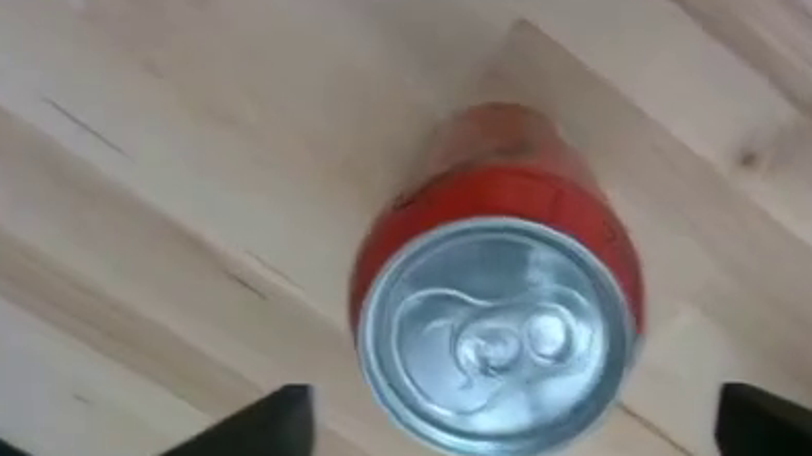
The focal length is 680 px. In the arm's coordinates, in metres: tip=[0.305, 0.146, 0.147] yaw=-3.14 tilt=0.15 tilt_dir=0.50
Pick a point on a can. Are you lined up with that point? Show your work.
Can: at (496, 276)
Spot straight below the gripper: (537, 344)
Error right in the picture ≈ -0.009 m
Error up in the picture ≈ 0.014 m
Picture right, in the arm's axes = (cos(yaw), sin(yaw)) = (cos(-3.14), sin(-3.14)) = (-1.000, -0.002)
Picture up, in the arm's axes = (-sin(yaw), cos(yaw)) = (0.002, -1.000)
Move = error right * picture right + error up * picture up = -0.009 * (-1.000, -0.002) + 0.014 * (0.002, -1.000) = (0.009, -0.014) m
New position = tip + move = (0.305, 0.146) + (0.009, -0.014) = (0.314, 0.132) m
Length of the move = sqrt(0.009^2 + (-0.014)^2) = 0.017 m
Lined up (within 0.02 m)? 0.017 < 0.02, so yes
